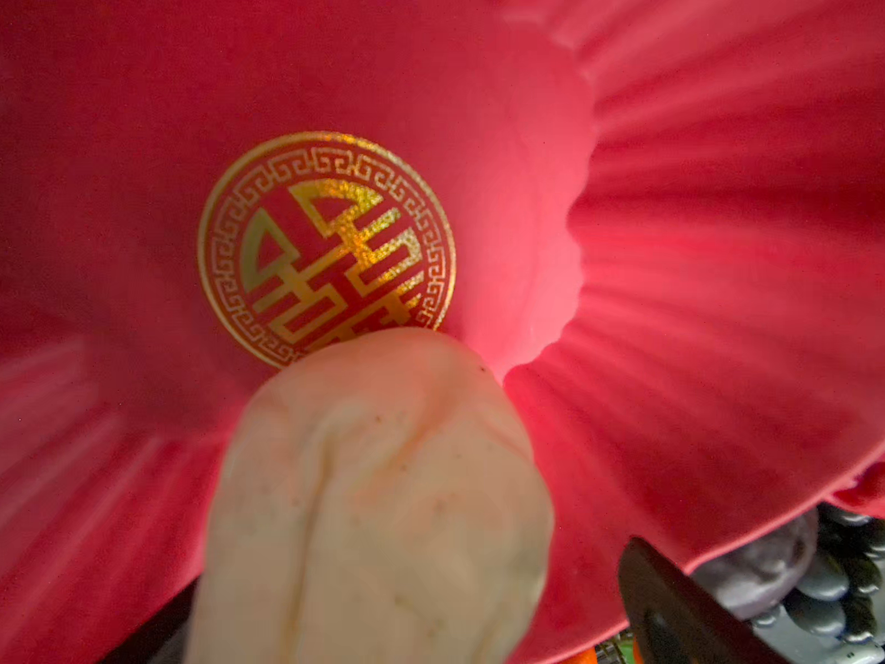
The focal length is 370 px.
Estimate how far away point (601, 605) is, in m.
0.12
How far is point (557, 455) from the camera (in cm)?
12.1
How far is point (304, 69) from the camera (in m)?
0.07
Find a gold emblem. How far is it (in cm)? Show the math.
Pixel: (328, 250)
Opposite edges: (200, 272), (443, 211)
Apparent size = √((443 - 200)² + (272 - 211)²) = 251 px
Real size ≈ 5.7 cm
Distance = focal length · real size / apparent size = 370 · 5.7 / 251 = 8.4 cm
